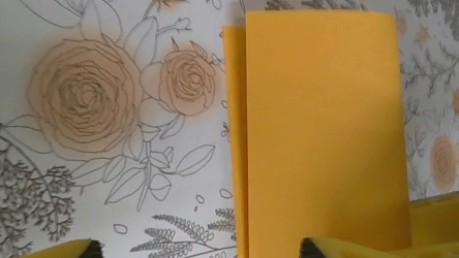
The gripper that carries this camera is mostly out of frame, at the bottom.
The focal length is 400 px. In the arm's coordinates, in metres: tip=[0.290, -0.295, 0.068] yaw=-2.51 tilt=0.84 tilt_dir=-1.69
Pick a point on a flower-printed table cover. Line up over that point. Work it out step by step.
Flower-printed table cover: pixel (47, 0)
Spot straight below the gripper: (107, 228)
Error right in the image ≈ -0.024 m
Error up in the image ≈ 0.074 m
Image right, in the arm's axes = (cos(yaw), sin(yaw)) = (cos(-2.51), sin(-2.51)) = (-0.807, -0.590)
Image up, in the arm's axes = (-sin(yaw), cos(yaw)) = (0.590, -0.807)
Move = error right * image right + error up * image up = -0.024 * (-0.807, -0.590) + 0.074 * (0.590, -0.807) = (0.063, -0.046) m
Goal = tip + move = (0.290, -0.295) + (0.063, -0.046) = (0.353, -0.341) m
Distance to move = sqrt(0.063^2 + (-0.046)^2) = 0.078 m
Lined up before the move (within 0.02 m)? 0.078 >= 0.02, so no
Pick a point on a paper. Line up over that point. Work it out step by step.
Paper: pixel (327, 159)
Spot straight below the gripper: (107, 228)
Error right in the image ≈ 0.084 m
Error up in the image ≈ 0.022 m
Image right, in the arm's axes = (cos(yaw), sin(yaw)) = (cos(-2.51), sin(-2.51)) = (-0.807, -0.590)
Image up, in the arm's axes = (-sin(yaw), cos(yaw)) = (0.590, -0.807)
Move = error right * image right + error up * image up = 0.084 * (-0.807, -0.590) + 0.022 * (0.590, -0.807) = (-0.055, -0.067) m
Goal = tip + move = (0.290, -0.295) + (-0.055, -0.067) = (0.235, -0.362) m
Distance to move = sqrt((-0.055)^2 + (-0.067)^2) = 0.087 m
Lined up before the move (within 0.02 m)? 0.087 >= 0.02, so no
